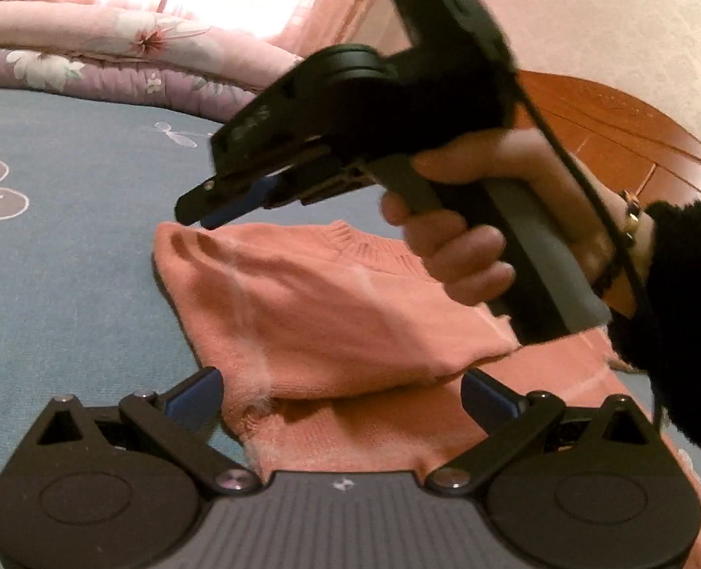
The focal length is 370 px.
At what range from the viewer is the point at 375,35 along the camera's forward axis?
2.104m

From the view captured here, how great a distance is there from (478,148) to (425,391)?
0.506ft

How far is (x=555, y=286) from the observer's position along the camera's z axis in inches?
5.06

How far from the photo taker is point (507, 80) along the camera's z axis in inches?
4.43

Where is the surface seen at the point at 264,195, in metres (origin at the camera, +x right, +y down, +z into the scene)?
(-0.050, -0.052, 0.206)

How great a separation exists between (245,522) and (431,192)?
0.442ft

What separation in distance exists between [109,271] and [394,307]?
0.208 m

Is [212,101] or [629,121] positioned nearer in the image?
[212,101]

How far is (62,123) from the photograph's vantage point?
0.353m

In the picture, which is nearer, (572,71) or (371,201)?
(371,201)

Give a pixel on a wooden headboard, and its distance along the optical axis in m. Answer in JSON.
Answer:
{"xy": [633, 133], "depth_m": 0.849}

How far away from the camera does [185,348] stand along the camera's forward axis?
0.173 metres

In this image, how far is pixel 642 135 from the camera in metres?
0.826

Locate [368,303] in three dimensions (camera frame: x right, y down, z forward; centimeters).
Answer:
(1.3, 1.4, 27.4)

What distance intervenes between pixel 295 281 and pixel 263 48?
668 mm

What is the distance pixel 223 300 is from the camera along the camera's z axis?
0.638 ft

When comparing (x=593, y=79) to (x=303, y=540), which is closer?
(x=303, y=540)

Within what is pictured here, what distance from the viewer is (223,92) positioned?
2.141 feet
